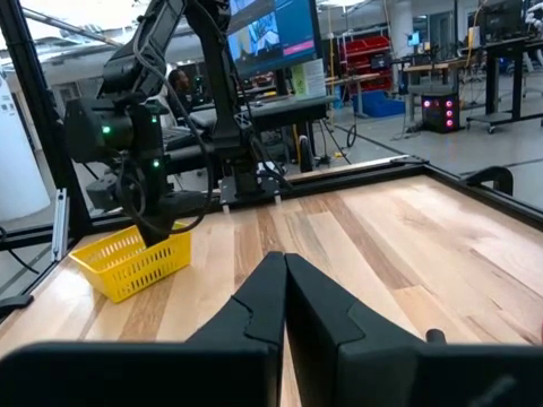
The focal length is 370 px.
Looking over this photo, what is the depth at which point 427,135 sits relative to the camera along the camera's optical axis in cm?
470.7

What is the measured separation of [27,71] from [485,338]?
2.604 feet

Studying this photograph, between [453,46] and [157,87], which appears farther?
[453,46]

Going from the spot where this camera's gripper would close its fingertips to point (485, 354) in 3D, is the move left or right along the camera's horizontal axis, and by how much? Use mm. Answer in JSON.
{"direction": "right", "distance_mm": 16}

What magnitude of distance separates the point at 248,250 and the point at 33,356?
21.11 inches

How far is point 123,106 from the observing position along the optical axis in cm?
44.9

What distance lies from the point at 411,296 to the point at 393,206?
26.7 centimetres

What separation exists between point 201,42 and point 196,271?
415mm

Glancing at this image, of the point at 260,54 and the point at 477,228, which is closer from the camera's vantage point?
the point at 477,228

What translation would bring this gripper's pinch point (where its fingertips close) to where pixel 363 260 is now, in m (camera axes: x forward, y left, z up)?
(0.379, -0.116, -0.056)

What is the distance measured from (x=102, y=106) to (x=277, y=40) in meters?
0.855

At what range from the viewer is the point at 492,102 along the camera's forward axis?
4.606 meters

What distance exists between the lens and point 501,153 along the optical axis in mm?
3593

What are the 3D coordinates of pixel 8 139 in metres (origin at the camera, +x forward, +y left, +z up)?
(3.274, 2.469, 0.600)

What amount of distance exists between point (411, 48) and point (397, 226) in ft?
16.208

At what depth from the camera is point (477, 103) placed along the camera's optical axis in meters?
4.983

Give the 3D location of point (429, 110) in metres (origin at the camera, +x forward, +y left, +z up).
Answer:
(4.647, -1.944, 1.154)

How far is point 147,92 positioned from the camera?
0.463 metres

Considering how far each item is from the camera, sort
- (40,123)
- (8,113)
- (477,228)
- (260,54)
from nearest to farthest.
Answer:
1. (477,228)
2. (40,123)
3. (260,54)
4. (8,113)

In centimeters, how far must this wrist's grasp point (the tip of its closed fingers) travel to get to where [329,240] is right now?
45.7

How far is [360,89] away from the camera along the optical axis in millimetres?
5166

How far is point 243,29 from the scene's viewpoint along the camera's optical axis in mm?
1300

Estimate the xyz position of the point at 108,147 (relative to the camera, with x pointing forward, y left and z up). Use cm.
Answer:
(42.2, 19.4, 6.6)

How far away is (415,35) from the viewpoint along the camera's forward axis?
183.46 inches

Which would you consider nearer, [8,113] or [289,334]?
[289,334]

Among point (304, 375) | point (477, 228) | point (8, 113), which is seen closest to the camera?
point (304, 375)

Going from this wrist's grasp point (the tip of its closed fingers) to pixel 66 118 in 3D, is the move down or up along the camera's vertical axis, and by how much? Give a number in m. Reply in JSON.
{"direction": "up", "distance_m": 0.122}
